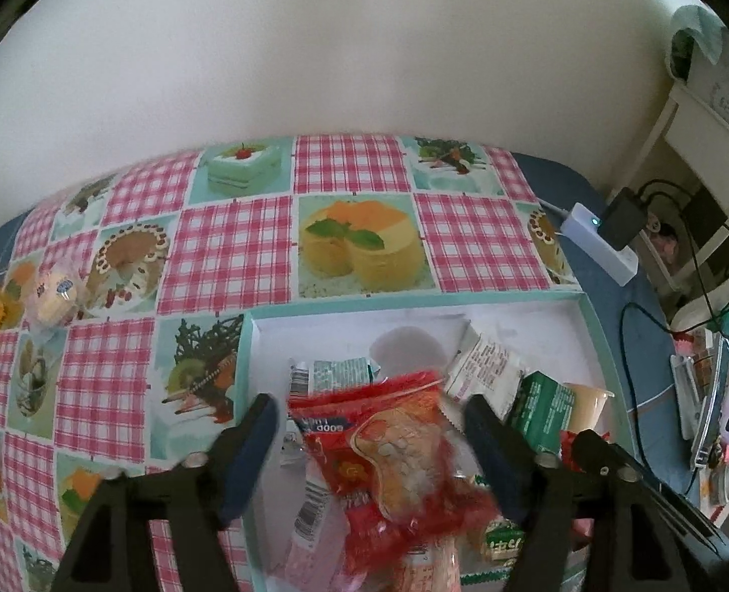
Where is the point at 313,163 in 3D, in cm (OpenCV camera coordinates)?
(-5.5, -14.4, 31.0)

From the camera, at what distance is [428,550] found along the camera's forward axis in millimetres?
117

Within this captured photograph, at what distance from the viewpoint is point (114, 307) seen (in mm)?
218

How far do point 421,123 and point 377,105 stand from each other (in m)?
0.065

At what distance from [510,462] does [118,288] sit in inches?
12.76

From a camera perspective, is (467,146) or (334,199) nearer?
(334,199)

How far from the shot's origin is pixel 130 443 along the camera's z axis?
0.162 metres

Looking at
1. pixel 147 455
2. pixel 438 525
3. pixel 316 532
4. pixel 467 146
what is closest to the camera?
pixel 438 525

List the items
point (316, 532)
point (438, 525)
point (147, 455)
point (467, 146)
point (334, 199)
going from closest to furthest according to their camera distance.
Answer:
1. point (438, 525)
2. point (316, 532)
3. point (147, 455)
4. point (334, 199)
5. point (467, 146)

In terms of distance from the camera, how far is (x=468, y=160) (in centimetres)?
34.2

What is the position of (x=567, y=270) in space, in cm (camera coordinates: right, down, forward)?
(21.9, -3.2, 28.2)

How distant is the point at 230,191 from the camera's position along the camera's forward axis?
11.29 inches

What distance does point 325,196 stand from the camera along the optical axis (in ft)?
0.953

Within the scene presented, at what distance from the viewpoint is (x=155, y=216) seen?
268mm

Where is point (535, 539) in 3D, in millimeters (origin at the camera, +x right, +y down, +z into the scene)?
(35, 49, 41)

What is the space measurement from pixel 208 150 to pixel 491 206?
341 mm

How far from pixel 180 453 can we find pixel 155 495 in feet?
0.471

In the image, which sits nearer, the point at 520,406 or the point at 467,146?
the point at 520,406

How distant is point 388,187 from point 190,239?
8.02 inches

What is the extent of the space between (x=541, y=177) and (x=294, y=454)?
445mm

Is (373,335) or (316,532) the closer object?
(316,532)

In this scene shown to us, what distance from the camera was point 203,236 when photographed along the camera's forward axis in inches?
10.28

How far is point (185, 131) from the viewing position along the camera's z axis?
0.316 m
